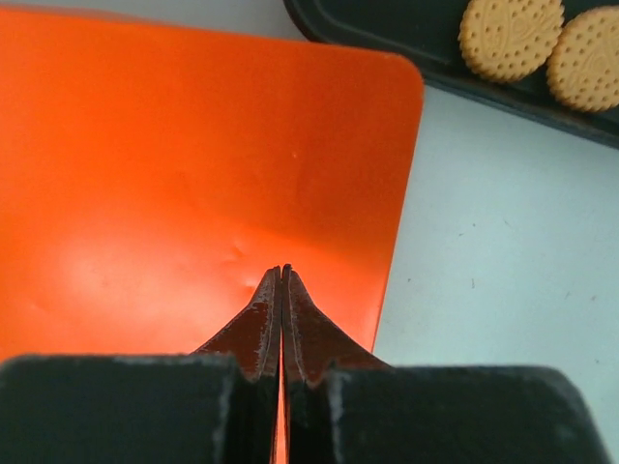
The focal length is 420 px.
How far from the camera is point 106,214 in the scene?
16.1 centimetres

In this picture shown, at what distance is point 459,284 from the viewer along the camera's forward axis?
0.257 meters

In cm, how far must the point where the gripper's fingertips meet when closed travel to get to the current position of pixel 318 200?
3.3

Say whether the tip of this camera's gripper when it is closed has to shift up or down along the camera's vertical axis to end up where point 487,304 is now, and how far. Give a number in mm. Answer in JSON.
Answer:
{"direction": "down", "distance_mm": 27}

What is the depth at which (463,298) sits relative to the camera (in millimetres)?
260

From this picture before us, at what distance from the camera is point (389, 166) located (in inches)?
6.13

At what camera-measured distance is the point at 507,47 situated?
0.678 ft

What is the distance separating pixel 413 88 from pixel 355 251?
0.207 feet

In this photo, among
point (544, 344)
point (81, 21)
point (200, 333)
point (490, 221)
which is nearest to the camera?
point (81, 21)

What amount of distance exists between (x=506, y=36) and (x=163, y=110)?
166mm

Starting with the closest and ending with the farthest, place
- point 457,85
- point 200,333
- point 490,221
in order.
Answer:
point 200,333 → point 457,85 → point 490,221

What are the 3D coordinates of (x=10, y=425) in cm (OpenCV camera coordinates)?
(-2.2, 1.5, 3.0)

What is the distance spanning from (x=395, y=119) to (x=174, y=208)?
0.293 feet

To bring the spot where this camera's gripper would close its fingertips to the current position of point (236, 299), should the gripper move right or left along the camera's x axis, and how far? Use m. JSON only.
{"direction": "left", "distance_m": 0.020}

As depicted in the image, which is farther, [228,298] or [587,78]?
[587,78]

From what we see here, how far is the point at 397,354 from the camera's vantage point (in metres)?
0.270

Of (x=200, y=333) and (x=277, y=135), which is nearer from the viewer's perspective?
(x=277, y=135)

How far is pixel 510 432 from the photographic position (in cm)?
3.2

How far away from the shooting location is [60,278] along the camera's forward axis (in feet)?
0.554

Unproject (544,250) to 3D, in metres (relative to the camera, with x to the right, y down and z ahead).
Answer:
(0.138, 0.011, 0.252)

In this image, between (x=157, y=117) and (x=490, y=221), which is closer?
(x=157, y=117)

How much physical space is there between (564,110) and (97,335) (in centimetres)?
25.1

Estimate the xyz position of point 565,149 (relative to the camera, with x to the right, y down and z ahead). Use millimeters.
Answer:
(140, -45, 234)

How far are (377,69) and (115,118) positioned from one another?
97 millimetres

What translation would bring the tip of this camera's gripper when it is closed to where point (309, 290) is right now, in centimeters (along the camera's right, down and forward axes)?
(1.0, 0.7, 2.0)

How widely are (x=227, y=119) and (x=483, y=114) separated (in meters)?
0.145

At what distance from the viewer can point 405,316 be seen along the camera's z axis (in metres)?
0.262
